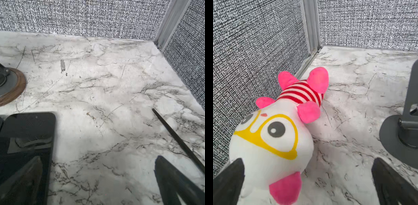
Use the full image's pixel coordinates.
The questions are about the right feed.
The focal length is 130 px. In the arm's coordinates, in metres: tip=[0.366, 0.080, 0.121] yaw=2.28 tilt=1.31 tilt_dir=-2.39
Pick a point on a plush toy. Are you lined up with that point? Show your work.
Plush toy: at (272, 149)
Spot straight below the gripper: (320, 203)
Gap right in the picture ≈ -0.047 m
Gap up in the picture ≈ 0.036 m
Picture right, in the arm's axes = (cos(yaw), sin(yaw)) = (cos(2.28), sin(2.28)) = (-0.651, 0.759)
Picture up, in the arm's axes = (-sin(yaw), cos(yaw)) = (-0.759, -0.651)
Move = gap right · picture right + gap up · picture up = -0.047 · (-0.651, 0.759) + 0.036 · (-0.759, -0.651) = (0.003, -0.059) m
Goal = tip + move = (0.366, 0.080) + (0.003, -0.059) = (0.369, 0.021) m
Distance to move = √(0.003² + (-0.059)²) = 0.059 m
Lined up (within 0.02 m)? 0.059 ≥ 0.02, so no
